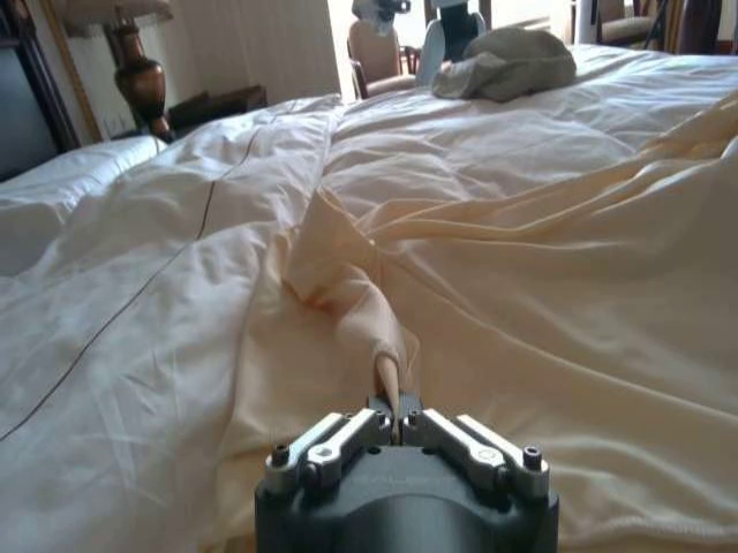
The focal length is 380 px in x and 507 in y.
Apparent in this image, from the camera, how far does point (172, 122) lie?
92.60 inches

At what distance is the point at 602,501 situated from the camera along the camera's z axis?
0.734 ft

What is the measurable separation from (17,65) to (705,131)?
195.2 cm

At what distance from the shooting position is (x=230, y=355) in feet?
1.169

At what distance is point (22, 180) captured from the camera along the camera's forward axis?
107.3 centimetres

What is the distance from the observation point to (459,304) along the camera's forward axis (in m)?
0.373

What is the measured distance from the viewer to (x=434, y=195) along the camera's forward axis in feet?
2.019

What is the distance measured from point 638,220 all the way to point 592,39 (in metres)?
3.368

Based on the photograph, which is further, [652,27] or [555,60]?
[652,27]

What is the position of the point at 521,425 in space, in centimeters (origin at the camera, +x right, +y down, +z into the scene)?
(10.7, 7.9, 27.2)

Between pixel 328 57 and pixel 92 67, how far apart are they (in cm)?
177.6

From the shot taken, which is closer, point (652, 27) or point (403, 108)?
point (403, 108)

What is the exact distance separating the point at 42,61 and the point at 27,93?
4.84 inches

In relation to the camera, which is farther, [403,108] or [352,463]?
[403,108]

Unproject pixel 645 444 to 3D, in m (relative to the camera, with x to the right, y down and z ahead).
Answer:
(0.177, 0.081, 0.244)

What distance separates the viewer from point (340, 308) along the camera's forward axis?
1.244 feet

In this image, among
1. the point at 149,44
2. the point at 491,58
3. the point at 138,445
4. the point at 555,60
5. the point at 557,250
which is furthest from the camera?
the point at 149,44

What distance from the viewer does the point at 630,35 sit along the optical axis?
10.811ft

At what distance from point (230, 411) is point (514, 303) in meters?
0.270

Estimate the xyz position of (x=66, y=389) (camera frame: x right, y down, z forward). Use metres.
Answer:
(-0.243, 0.065, 0.292)

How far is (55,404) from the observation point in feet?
0.914

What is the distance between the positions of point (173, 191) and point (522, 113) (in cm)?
74.6

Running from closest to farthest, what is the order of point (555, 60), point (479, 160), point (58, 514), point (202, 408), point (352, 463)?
1. point (352, 463)
2. point (58, 514)
3. point (202, 408)
4. point (479, 160)
5. point (555, 60)
